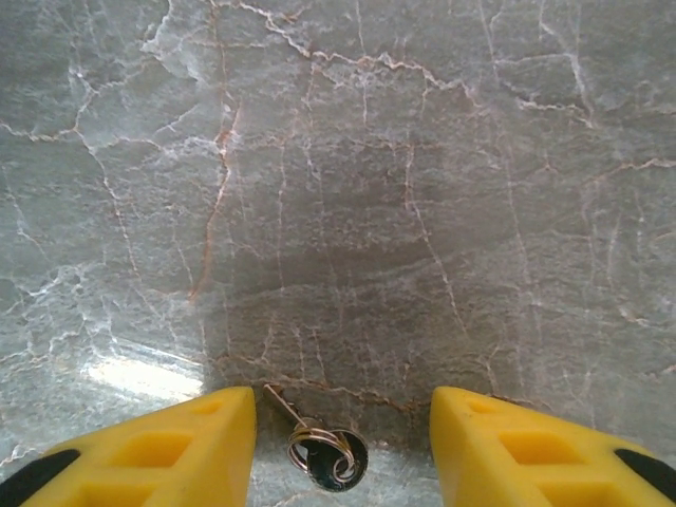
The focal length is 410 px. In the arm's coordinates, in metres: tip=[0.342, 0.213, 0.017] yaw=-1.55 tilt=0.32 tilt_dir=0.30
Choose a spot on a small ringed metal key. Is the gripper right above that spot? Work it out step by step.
Small ringed metal key: pixel (325, 456)
Going straight down, the gripper lands at: (344, 404)
Error right in the picture ≈ -0.003 m
Error up in the picture ≈ -0.011 m
Picture right, in the arm's axes = (cos(yaw), sin(yaw)) = (cos(-1.55), sin(-1.55)) = (0.021, -1.000)
Picture up, in the arm's axes = (-sin(yaw), cos(yaw)) = (1.000, 0.021)
Move = error right * picture right + error up * picture up = -0.003 * (0.021, -1.000) + (-0.011) * (1.000, 0.021) = (-0.011, 0.003) m
Target = tip + move = (0.342, 0.213) + (-0.011, 0.003) = (0.331, 0.216) m
Distance to move = sqrt((-0.011)^2 + 0.003^2) = 0.011 m
Lined up (within 0.02 m)? 0.011 < 0.02, so yes
